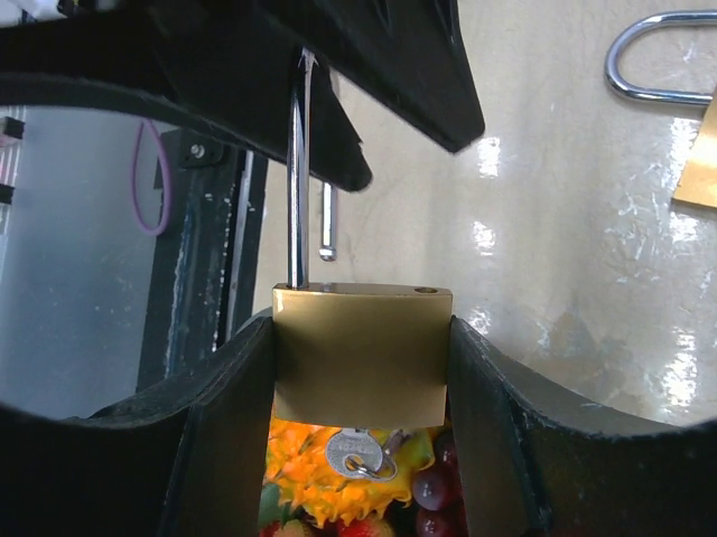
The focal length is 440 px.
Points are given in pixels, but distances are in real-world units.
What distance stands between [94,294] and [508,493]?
0.577 m

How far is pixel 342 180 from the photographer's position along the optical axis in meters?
0.156

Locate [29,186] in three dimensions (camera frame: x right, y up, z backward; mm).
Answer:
(-517, 137, -666)

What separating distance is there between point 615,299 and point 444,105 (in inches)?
7.78

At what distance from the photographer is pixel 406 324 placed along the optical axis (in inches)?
5.40

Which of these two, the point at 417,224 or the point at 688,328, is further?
the point at 417,224

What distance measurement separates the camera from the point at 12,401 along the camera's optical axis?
605mm

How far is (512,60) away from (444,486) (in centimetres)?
27.5

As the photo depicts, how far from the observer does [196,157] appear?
0.455m

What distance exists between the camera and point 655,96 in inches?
9.82

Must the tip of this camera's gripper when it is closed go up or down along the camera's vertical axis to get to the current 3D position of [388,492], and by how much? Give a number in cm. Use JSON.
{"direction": "down", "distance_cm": 9.8}

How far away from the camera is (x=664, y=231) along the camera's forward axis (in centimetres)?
24.4

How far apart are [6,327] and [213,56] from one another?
72.6 cm

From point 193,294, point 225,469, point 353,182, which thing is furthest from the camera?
point 193,294

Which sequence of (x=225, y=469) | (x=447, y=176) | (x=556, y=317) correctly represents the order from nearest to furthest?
(x=225, y=469) → (x=556, y=317) → (x=447, y=176)

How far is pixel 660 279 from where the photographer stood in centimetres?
24.3

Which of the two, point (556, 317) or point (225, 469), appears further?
point (556, 317)

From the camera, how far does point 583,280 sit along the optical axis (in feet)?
0.863

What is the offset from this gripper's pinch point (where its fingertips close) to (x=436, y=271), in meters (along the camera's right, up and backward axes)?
(0.050, 0.021, -0.164)

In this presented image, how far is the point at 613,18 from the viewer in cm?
27.2

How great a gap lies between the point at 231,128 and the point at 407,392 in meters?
0.099

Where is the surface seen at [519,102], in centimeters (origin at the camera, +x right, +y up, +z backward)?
(10.3, 11.7, -29.6)

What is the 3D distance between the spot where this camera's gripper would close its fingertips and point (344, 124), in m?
0.073

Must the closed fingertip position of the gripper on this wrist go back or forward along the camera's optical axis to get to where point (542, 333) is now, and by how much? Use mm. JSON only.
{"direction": "forward", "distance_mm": 122}

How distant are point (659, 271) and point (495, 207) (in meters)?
0.103

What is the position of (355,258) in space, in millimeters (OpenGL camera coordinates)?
(-9, 13, -350)

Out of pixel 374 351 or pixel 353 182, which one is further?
pixel 353 182
